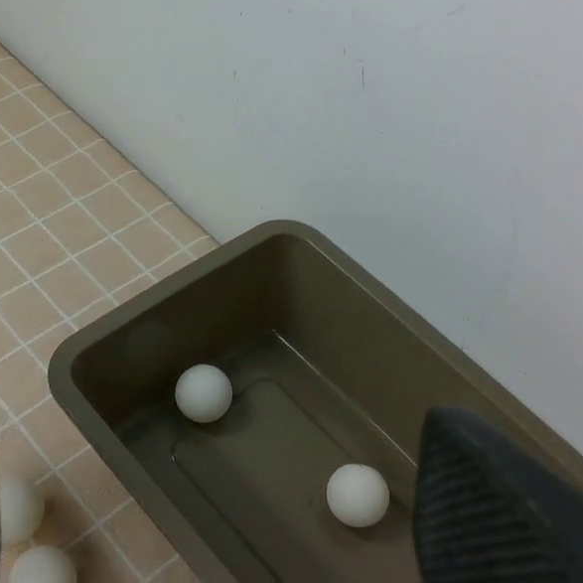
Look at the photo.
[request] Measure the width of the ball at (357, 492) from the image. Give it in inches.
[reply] I'd estimate 1.6 inches.
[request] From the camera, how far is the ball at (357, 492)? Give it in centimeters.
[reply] 57.8 centimeters.
